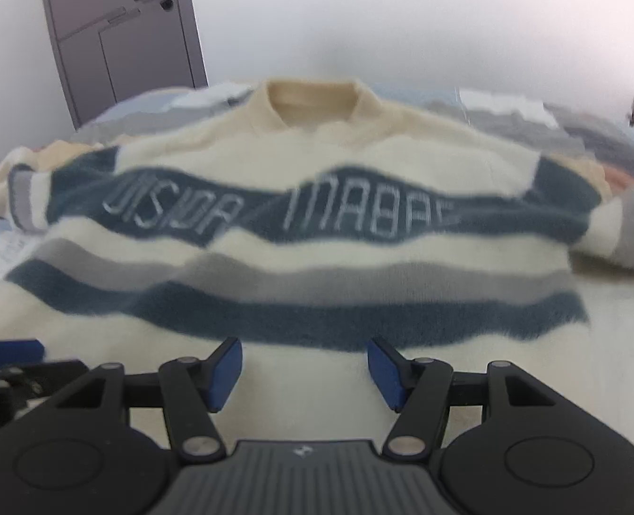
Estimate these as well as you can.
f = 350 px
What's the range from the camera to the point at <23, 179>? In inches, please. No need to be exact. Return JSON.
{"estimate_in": 12}
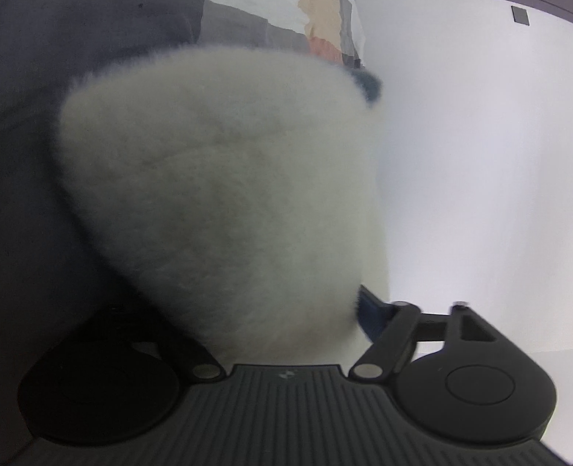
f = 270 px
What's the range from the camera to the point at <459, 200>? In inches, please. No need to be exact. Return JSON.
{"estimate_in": 46}
